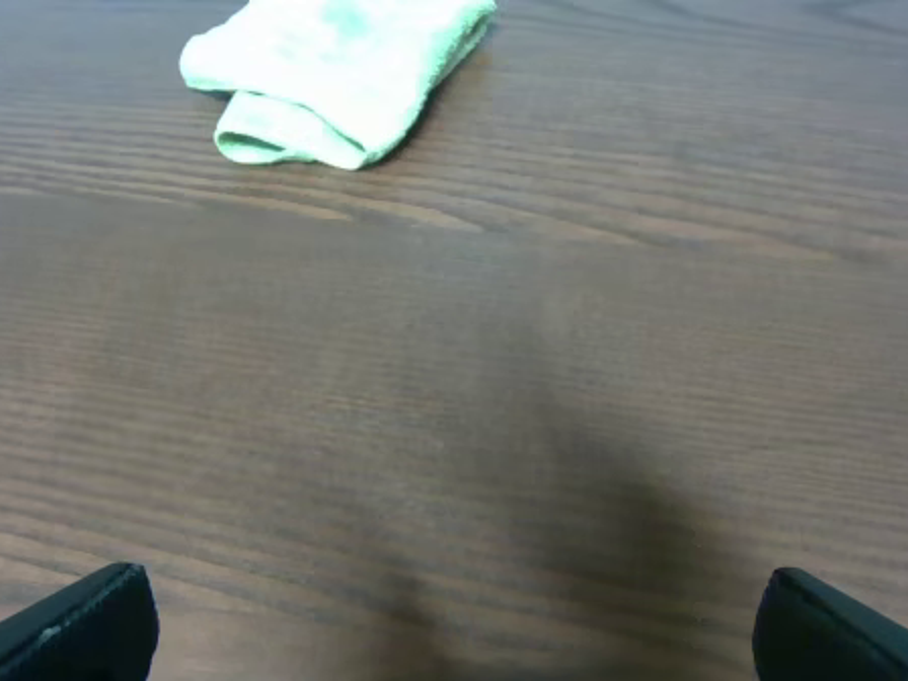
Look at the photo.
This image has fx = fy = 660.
Calculate the tool-frame translation, excluding approach, that aligns the gripper with the cloth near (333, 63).

Translate 6.0 cm to the left and 6.3 cm up.

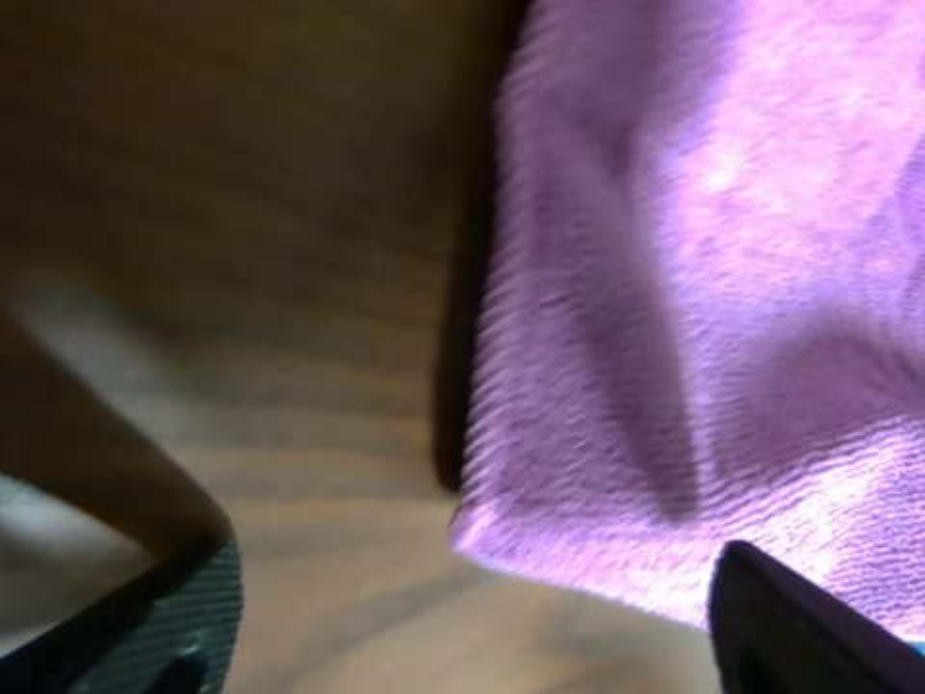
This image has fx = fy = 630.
Calculate the tool-frame translation, excluding approach, that aligns the gripper with the cloth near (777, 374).

Translate 7.1 cm to the right and 0.5 cm up.

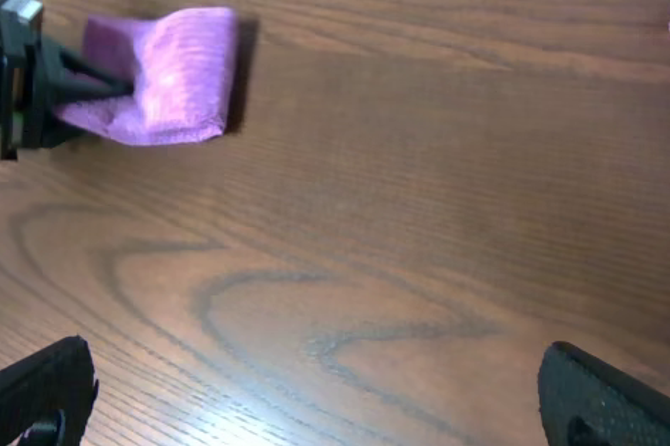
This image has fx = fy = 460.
Calculate the tool-frame translation, excluding approach, that aligns the gripper with the cloth near (175, 51).

Translate 11.2 cm to the left and 3.2 cm up.

